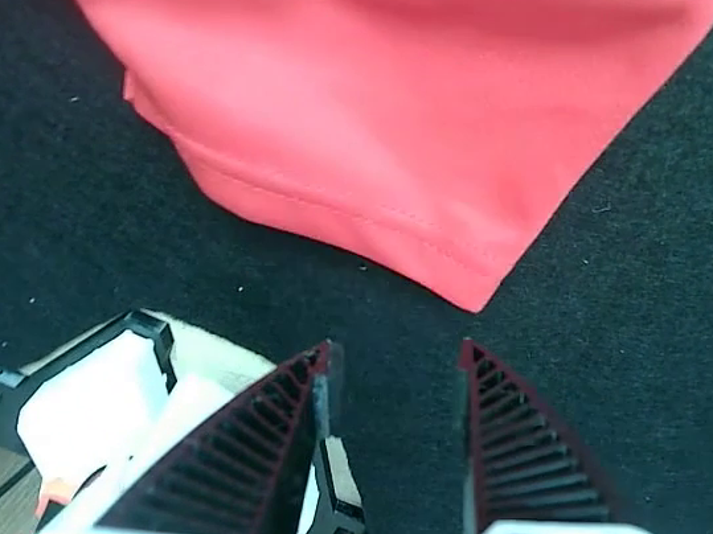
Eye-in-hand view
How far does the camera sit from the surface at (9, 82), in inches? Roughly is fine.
7 inches

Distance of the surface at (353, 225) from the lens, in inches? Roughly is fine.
7 inches

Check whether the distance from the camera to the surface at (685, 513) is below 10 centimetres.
no

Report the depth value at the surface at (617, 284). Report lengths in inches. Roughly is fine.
7 inches

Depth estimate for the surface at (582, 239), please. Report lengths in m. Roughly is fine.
0.17 metres

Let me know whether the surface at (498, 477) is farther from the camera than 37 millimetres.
yes

